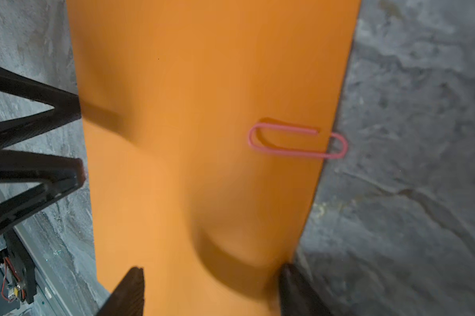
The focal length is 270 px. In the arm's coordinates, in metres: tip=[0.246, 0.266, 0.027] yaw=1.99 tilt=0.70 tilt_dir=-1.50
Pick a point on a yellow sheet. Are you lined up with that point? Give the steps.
Yellow sheet: pixel (212, 32)
Spot straight below the gripper: (237, 260)
Offset right in the picture: about -0.013 m
Offset up in the picture: about 0.080 m
Picture right, in the arm's axes = (cos(yaw), sin(yaw)) = (cos(1.99), sin(1.99)) = (-0.407, 0.913)
Picture up, in the arm's axes = (-sin(yaw), cos(yaw)) = (-0.913, -0.407)
Move = offset right * picture right + offset up * picture up = -0.013 * (-0.407, 0.913) + 0.080 * (-0.913, -0.407) = (-0.068, -0.044) m
New position = tip + move = (0.246, 0.266) + (-0.068, -0.044) = (0.178, 0.222) m
Length of the move = sqrt((-0.068)^2 + (-0.044)^2) = 0.081 m
Lined up (within 0.02 m)? 0.081 >= 0.02, so no
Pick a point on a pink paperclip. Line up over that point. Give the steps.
Pink paperclip: pixel (309, 131)
Spot straight below the gripper: (237, 260)
Offset right in the picture: about 0.023 m
Offset up in the picture: about 0.052 m
Picture right, in the arm's axes = (cos(yaw), sin(yaw)) = (cos(1.99), sin(1.99)) = (-0.407, 0.913)
Picture up, in the arm's axes = (-sin(yaw), cos(yaw)) = (-0.913, -0.407)
Move = offset right * picture right + offset up * picture up = 0.023 * (-0.407, 0.913) + 0.052 * (-0.913, -0.407) = (-0.057, 0.000) m
New position = tip + move = (0.246, 0.266) + (-0.057, 0.000) = (0.189, 0.266) m
Length of the move = sqrt((-0.057)^2 + 0.000^2) = 0.057 m
Lined up before moving (within 0.02 m)? 0.057 >= 0.02, so no
